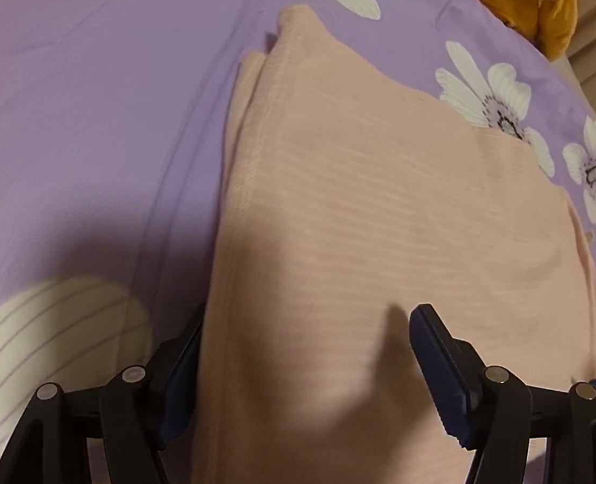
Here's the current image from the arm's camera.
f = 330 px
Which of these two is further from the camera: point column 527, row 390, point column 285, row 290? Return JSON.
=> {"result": "point column 285, row 290"}
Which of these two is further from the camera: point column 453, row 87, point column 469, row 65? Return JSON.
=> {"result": "point column 469, row 65"}
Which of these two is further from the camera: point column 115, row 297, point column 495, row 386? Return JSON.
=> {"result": "point column 115, row 297"}
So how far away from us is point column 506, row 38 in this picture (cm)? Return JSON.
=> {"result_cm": 30.4}
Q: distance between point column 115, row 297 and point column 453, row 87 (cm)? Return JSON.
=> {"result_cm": 31.4}
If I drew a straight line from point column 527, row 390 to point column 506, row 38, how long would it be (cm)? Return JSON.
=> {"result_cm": 44.0}
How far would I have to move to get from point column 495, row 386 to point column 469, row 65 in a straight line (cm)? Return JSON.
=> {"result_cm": 37.4}
